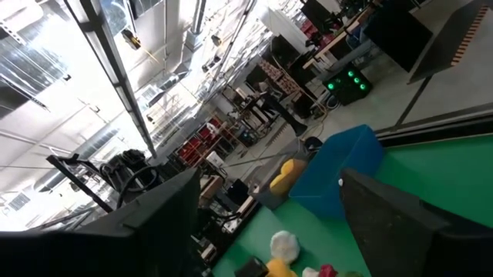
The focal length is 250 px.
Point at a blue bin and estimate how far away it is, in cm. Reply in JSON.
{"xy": [313, 184], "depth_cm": 54.1}
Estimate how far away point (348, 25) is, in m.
3.004
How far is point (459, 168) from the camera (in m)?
0.329
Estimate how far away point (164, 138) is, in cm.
466.2
